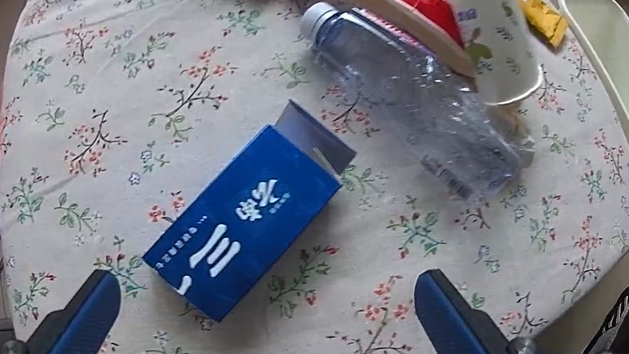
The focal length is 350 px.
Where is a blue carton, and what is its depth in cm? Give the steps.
Pixel: (260, 203)
Edges: (178, 291), (328, 130)
Size in the image = sqrt((328 - 178)^2 + (291 - 130)^2) = 220 px
Actual size ≈ 12.3 cm
Depth = focal length * actual size / size in the image = 350 * 12.3 / 220 = 19.6 cm
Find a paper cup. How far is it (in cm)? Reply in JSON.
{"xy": [486, 8], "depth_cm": 16.8}
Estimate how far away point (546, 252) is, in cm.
20.4
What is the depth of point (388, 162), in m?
0.233
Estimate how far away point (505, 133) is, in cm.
20.5
